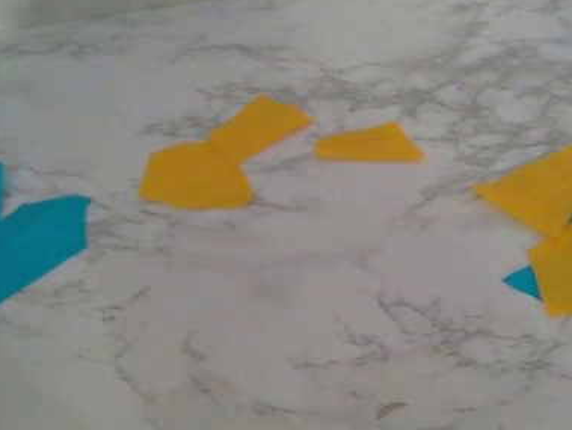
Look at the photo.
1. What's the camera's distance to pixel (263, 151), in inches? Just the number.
15.4
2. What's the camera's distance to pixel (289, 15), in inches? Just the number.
19.7
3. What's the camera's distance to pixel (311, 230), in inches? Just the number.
13.4
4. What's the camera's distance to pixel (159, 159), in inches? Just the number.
15.7
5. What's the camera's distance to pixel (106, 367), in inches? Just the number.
11.6
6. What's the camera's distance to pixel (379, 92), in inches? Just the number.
16.4
